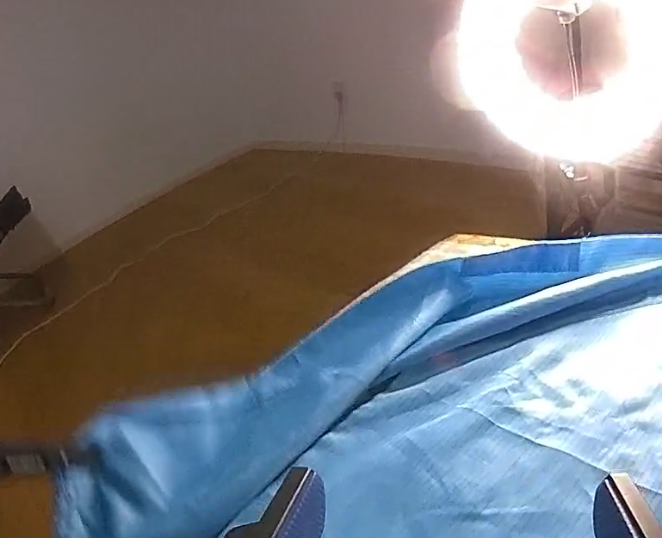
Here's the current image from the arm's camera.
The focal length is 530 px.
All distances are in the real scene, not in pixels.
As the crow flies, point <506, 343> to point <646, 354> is 125mm.
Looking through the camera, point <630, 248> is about 518mm away.
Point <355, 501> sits 341mm from the camera.
